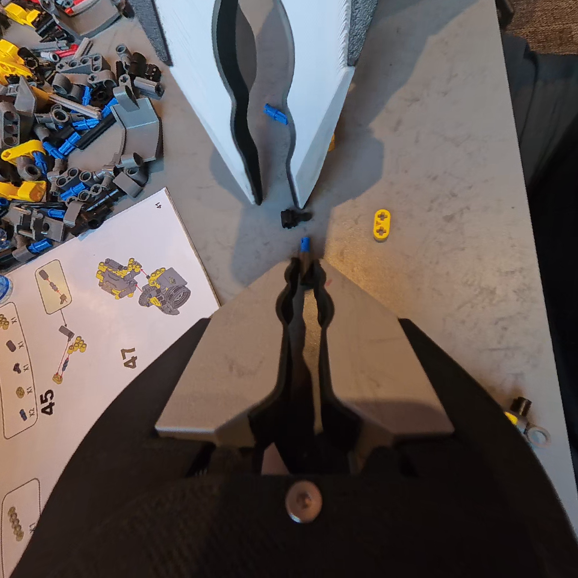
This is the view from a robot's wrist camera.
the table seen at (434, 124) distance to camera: 6.3 inches
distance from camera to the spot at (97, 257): 7.0 inches
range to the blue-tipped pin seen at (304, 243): 6.0 inches
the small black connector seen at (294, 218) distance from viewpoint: 6.2 inches
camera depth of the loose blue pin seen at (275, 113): 6.8 inches
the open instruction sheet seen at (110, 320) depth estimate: 6.6 inches
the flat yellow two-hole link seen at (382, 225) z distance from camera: 5.9 inches
